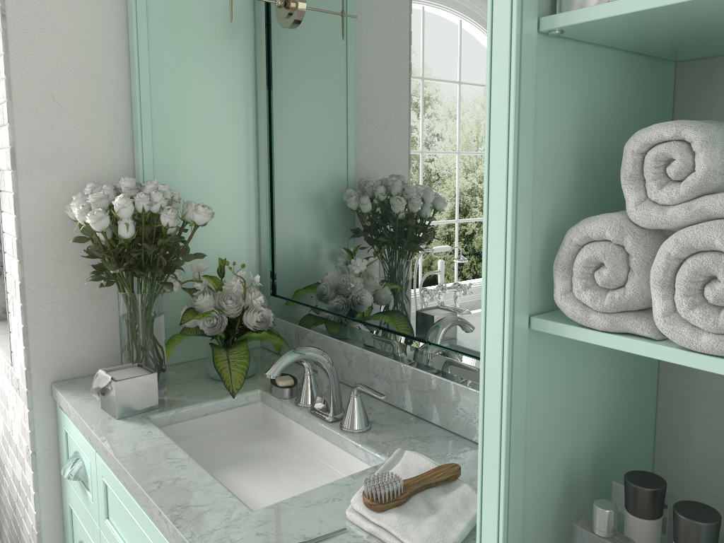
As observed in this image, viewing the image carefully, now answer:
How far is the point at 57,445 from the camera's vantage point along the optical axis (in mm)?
1996

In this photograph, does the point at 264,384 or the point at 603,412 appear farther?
the point at 264,384

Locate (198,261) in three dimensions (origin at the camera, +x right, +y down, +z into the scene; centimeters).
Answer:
(-57, 6, 217)

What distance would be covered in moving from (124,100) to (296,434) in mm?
1189

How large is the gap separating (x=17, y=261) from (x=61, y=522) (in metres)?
0.86

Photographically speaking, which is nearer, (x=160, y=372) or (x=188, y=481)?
(x=188, y=481)

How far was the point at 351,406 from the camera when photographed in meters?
1.60

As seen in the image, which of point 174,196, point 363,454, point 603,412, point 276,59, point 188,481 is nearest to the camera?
point 603,412

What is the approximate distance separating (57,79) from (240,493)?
1325mm

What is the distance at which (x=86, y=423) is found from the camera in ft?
5.42

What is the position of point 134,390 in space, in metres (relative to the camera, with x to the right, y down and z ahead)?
(-0.62, 0.40, 1.70)

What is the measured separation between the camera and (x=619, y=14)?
0.76 meters

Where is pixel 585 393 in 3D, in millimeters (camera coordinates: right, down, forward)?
(364, 241, 1018)

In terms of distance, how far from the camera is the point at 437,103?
156 centimetres

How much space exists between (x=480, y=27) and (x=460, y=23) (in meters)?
0.06

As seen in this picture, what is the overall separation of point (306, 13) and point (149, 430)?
4.32 feet

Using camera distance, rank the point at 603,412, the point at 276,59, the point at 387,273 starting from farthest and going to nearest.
the point at 276,59 → the point at 387,273 → the point at 603,412

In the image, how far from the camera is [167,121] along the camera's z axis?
206 centimetres

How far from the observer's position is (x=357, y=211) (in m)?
1.85

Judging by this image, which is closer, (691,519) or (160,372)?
(691,519)

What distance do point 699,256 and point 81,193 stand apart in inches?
63.0

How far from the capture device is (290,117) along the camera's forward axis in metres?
2.10

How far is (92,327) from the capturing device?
2.03 meters
